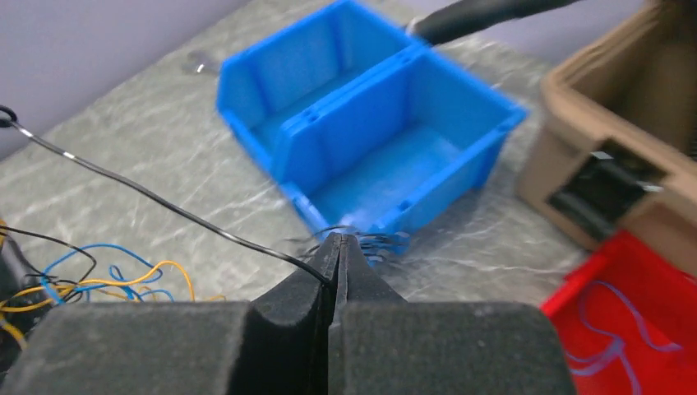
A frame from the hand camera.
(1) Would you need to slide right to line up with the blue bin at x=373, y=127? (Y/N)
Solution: Y
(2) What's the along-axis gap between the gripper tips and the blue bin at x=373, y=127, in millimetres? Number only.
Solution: 280
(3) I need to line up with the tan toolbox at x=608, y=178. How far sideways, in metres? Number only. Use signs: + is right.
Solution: 0.206
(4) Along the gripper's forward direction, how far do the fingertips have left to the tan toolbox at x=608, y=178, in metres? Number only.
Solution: 0.110
